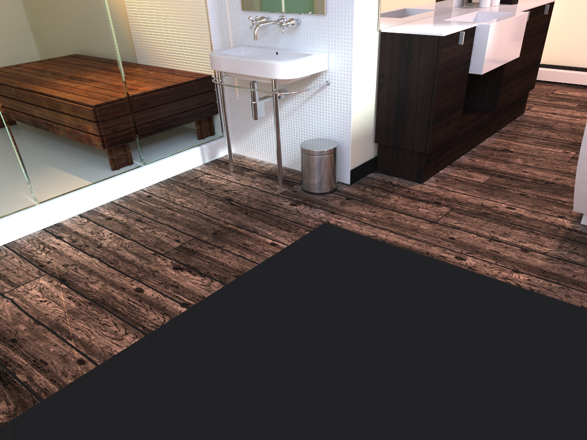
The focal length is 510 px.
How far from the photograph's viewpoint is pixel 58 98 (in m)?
2.60

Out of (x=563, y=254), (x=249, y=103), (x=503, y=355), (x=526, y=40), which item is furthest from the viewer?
(x=526, y=40)

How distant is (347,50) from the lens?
2.70 m

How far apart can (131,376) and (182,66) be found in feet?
9.16

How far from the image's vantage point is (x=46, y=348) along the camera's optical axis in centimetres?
192

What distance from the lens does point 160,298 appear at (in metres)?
2.16

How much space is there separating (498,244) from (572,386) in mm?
1906

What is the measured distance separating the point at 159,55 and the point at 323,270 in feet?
8.33

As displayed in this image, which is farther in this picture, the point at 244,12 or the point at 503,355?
the point at 244,12

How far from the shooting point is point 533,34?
3.69 m

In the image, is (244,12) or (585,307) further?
(244,12)

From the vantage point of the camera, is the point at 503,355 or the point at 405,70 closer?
the point at 503,355

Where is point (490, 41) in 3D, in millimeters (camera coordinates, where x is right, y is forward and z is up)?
(1120, 2889, 1131)

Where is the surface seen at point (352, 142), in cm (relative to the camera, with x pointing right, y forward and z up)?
(35, 297, 57)

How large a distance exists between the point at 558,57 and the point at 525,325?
5374 millimetres

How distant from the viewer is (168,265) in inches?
93.7

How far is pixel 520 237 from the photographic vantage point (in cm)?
249

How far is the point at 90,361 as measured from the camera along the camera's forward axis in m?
1.85

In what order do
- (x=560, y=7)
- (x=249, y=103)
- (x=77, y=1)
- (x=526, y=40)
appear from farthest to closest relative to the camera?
(x=560, y=7) → (x=526, y=40) → (x=249, y=103) → (x=77, y=1)

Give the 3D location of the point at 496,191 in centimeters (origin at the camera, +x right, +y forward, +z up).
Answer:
(118, 295, 28)

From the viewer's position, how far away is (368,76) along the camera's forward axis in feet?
9.43

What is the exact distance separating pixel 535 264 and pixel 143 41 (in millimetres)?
2375

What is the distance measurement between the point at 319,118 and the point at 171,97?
0.93 meters
